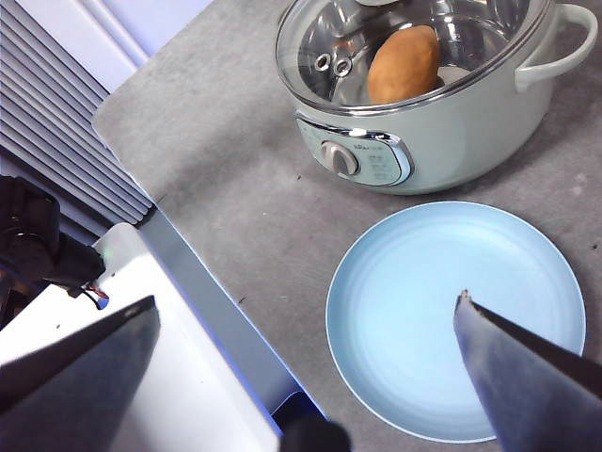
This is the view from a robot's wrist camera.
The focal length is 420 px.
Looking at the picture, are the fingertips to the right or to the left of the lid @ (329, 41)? left
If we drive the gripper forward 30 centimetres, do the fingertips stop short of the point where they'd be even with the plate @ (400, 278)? no
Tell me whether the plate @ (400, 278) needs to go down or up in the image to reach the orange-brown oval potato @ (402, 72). up
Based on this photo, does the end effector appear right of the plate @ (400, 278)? no
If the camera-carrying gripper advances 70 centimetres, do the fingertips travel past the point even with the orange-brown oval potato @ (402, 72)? yes
